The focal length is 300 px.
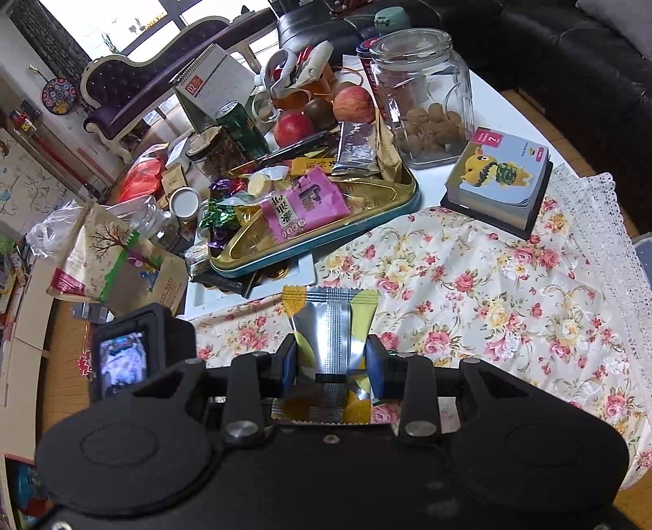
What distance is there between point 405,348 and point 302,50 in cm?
83.4

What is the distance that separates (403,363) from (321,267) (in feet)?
0.986

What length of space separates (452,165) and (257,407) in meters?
0.442

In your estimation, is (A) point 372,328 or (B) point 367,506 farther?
(A) point 372,328

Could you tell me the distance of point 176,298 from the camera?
1.488 feet

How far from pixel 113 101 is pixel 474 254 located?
110.13 inches

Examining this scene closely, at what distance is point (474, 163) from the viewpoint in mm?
350

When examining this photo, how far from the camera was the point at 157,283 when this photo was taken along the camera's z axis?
0.437m

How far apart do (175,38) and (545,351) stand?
9.122ft

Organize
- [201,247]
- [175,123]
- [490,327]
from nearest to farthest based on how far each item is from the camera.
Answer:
[490,327]
[201,247]
[175,123]

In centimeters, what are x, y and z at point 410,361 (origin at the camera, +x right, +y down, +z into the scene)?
(2.4, 3.0, 9.1)

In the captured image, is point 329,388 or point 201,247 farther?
point 201,247

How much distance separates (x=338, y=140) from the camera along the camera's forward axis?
1.430 feet

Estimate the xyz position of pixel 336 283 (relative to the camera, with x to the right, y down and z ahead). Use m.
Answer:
(0.003, 0.019, 0.380)

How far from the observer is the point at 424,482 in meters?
0.042

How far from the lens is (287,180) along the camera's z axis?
16.09 inches

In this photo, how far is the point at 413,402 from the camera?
67 mm

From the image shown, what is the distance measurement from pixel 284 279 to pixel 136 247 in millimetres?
274

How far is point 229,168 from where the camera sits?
0.507 meters

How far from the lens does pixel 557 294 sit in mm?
268

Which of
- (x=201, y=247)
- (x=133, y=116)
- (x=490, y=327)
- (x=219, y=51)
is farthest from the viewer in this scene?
(x=133, y=116)

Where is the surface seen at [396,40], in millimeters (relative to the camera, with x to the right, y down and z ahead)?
(82, -298, 311)

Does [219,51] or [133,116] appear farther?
[133,116]
